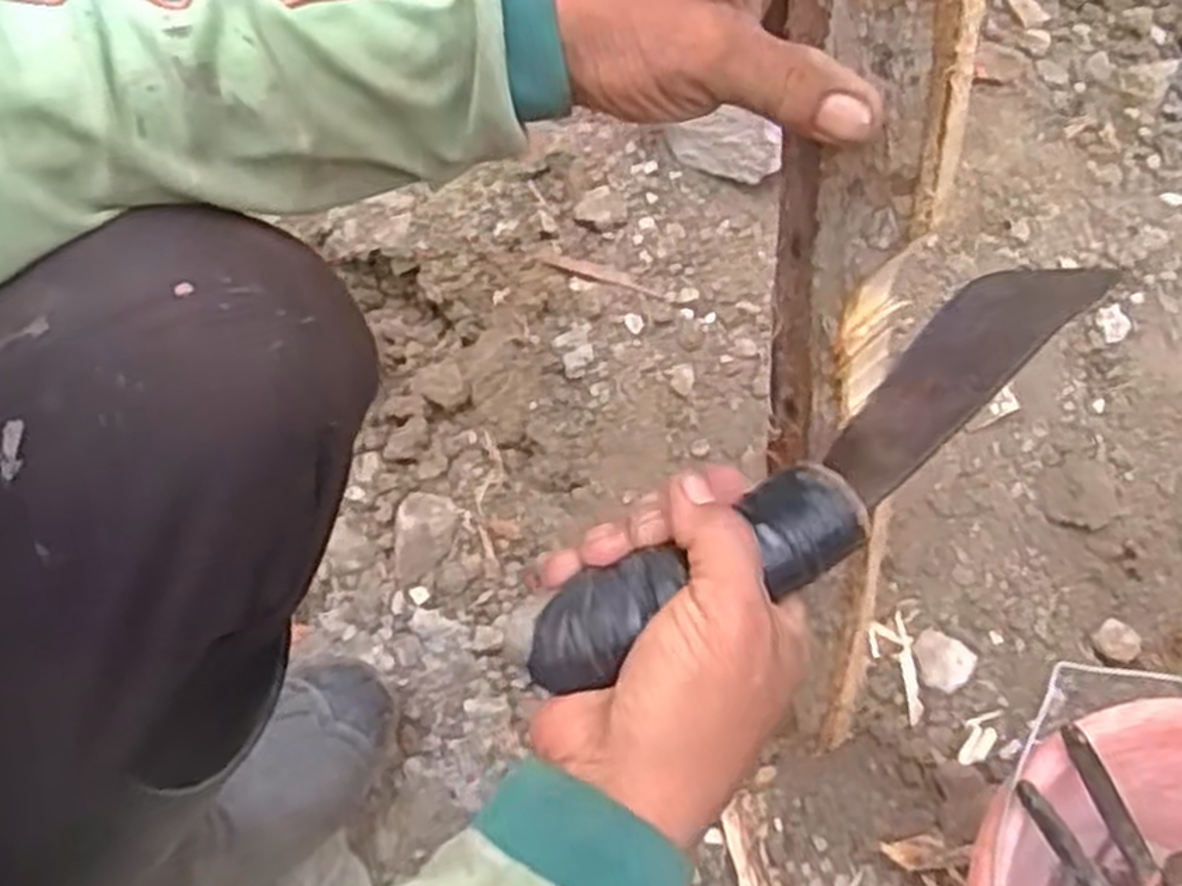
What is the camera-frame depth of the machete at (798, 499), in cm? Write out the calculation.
Edge pixels: (544, 693), (1119, 271)
Physical size across the view ≈ 29.1 cm
Size in pixels = sqrt((1119 - 544)^2 + (693 - 271)^2) = 713 px
Focal length ≈ 1060 px
Distance from the camera = focal length * physical size / size in pixels = 1060 * 29.1 / 713 = 43.3 cm
